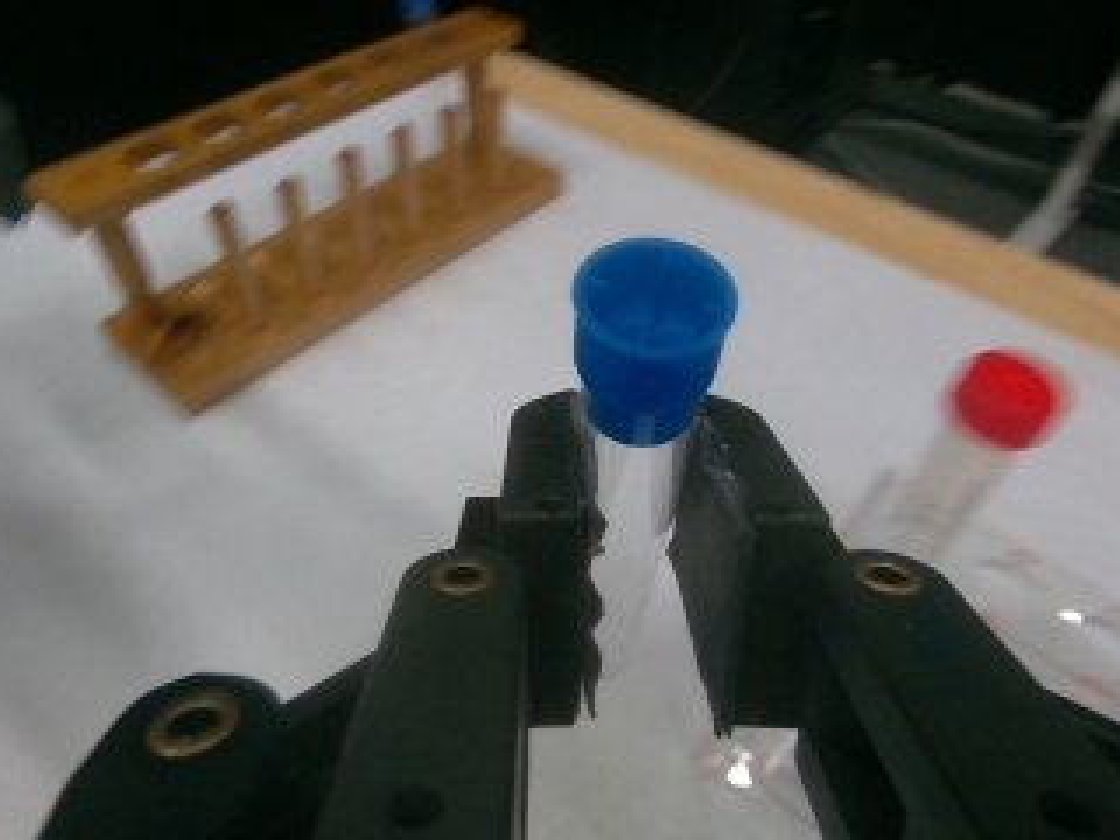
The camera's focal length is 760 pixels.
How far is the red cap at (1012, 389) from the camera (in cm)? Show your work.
Real span: about 2.0 cm
Endpoints: (988, 440), (1028, 359)
Span in pixels = sqrt((1028 - 988)^2 + (440 - 359)^2) = 90 px
Distance from the camera = focal length * real span / span in pixels = 760 * 2.0 / 90 = 16.9 cm
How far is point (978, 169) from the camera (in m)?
1.723
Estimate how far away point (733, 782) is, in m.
0.222
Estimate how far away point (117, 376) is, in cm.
33.2
